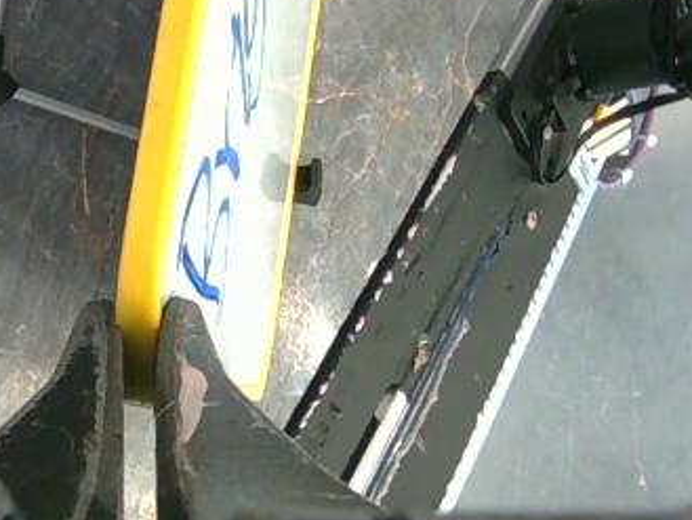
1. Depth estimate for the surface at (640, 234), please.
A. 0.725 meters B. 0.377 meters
A
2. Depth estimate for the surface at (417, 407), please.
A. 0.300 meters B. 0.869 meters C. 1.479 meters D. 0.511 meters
D
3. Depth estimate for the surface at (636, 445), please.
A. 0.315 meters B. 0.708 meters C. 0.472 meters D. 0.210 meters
B
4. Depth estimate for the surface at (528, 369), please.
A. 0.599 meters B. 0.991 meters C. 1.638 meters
A
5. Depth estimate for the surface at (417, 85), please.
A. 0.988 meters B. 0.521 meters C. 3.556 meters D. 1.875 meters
B
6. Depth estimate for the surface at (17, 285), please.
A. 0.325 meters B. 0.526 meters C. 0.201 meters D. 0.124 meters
A
